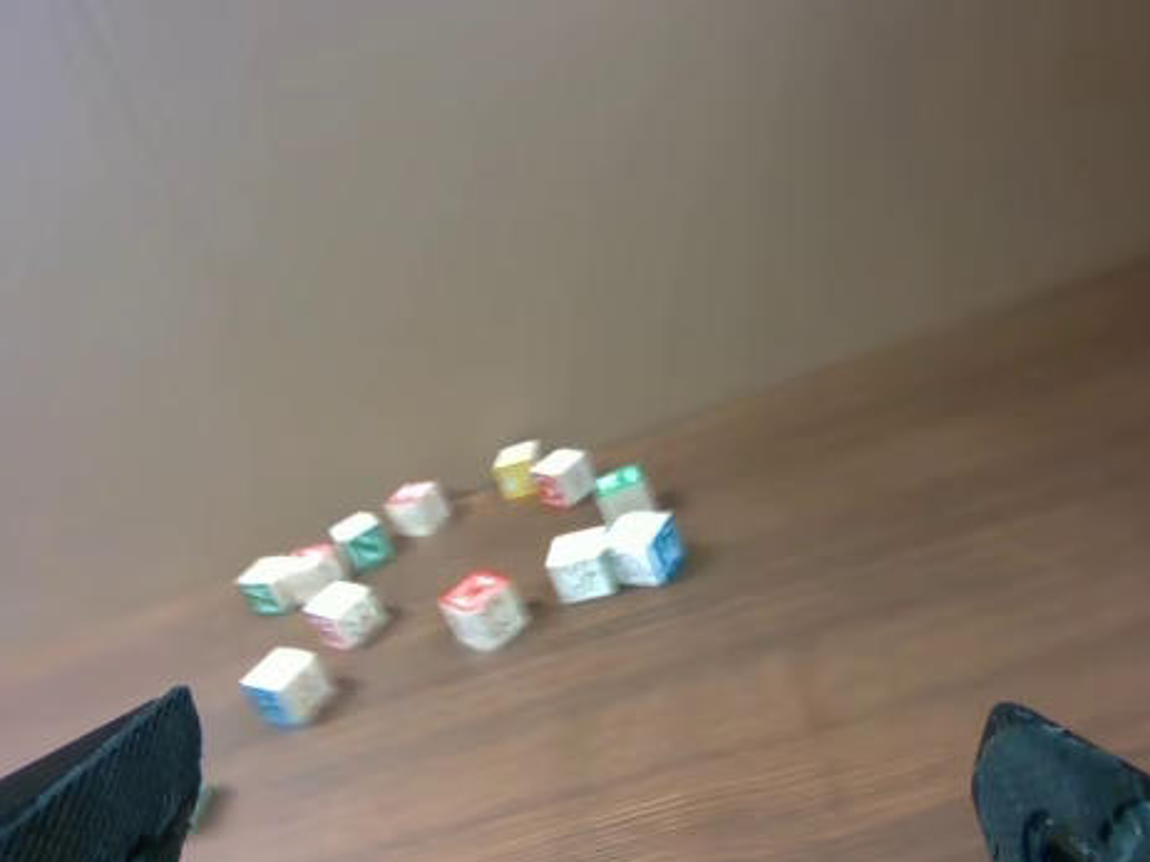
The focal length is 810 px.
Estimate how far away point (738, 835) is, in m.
0.293
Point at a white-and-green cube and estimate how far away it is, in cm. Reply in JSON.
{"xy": [622, 485], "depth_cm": 50.2}
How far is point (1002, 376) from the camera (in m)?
0.519
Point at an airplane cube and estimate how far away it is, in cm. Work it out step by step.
Pixel: (289, 686)
Edges: (262, 712), (320, 661)
Size in pixels = sqrt((320 - 262)**2 + (712 - 661)**2) = 77 px
Actual size ~ 4.2 cm
Distance = focal length * actual size / size in pixels = 810 * 4.2 / 77 = 44.2 cm
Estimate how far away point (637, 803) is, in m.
0.323
